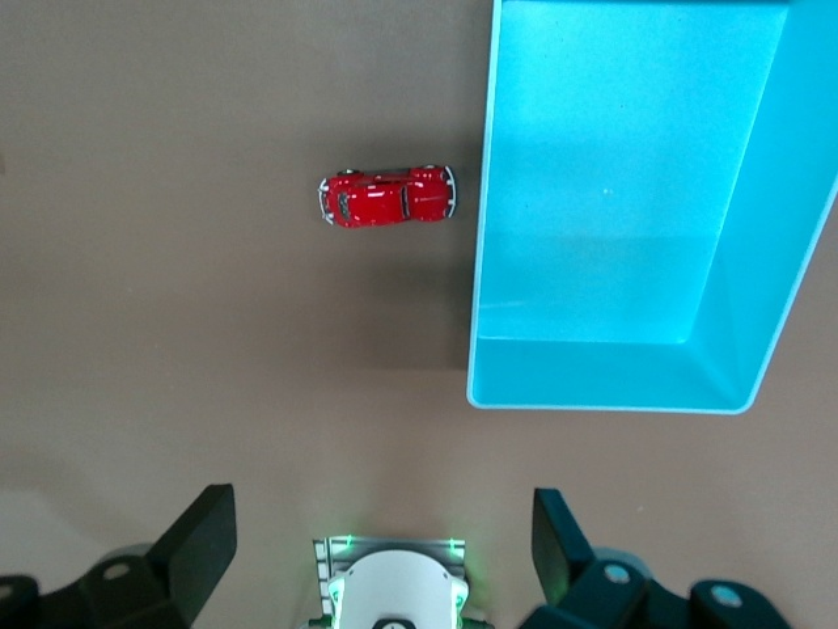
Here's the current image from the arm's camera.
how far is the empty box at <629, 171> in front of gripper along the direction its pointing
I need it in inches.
11.4in

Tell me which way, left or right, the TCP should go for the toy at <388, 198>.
left

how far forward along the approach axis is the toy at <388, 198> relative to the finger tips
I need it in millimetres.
268mm

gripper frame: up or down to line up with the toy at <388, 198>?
up

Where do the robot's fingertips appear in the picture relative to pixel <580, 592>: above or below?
above

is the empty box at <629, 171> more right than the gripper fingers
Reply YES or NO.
YES

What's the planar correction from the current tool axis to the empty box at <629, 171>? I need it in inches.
right: 7.6in and up: 6.0in

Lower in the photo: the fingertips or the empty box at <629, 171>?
the fingertips

